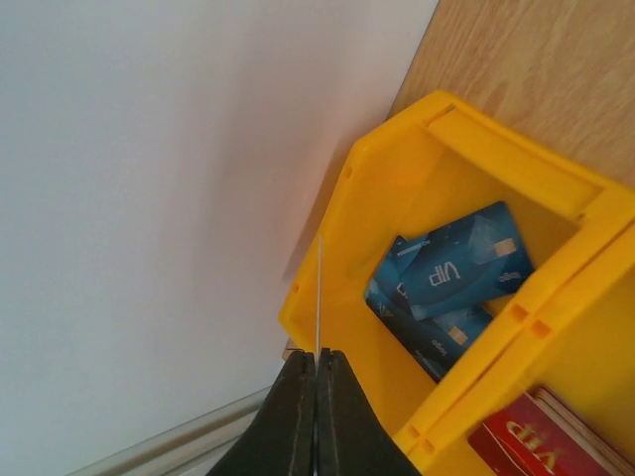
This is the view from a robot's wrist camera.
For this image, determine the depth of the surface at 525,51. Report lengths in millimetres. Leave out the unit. 219
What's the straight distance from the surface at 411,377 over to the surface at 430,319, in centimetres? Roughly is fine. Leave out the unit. 4
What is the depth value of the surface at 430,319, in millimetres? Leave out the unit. 268
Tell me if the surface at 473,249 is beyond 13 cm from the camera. yes
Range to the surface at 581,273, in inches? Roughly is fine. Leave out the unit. 6
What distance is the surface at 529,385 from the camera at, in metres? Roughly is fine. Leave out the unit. 0.21
